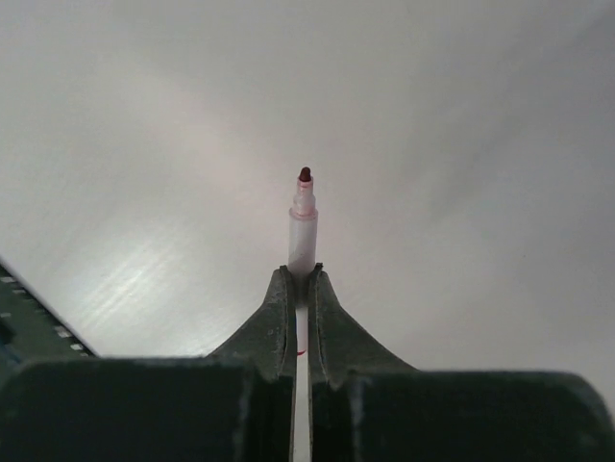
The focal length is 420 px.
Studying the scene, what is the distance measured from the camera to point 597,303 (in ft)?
0.635

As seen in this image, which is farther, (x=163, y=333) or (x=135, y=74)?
(x=163, y=333)

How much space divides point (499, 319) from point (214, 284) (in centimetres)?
15.7

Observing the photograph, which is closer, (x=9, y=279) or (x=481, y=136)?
(x=481, y=136)

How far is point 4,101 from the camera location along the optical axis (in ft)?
0.764

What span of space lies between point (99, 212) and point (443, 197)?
19.5 cm

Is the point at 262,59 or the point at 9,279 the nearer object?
the point at 262,59

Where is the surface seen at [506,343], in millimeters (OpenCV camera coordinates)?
(103, 58, 212)

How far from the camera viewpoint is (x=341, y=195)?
0.205 meters

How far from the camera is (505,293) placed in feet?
0.664

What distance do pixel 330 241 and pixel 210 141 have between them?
0.080 metres

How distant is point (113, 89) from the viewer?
21.3 centimetres

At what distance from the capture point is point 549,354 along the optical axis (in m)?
0.209

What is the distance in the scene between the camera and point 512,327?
0.685 ft

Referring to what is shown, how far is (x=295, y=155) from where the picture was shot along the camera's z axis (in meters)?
0.203

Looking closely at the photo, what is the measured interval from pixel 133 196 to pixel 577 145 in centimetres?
22.2

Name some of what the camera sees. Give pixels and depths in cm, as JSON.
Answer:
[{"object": "white pen", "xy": [303, 232], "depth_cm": 12.5}]

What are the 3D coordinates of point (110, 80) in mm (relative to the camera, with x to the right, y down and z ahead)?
(-102, -77, 212)
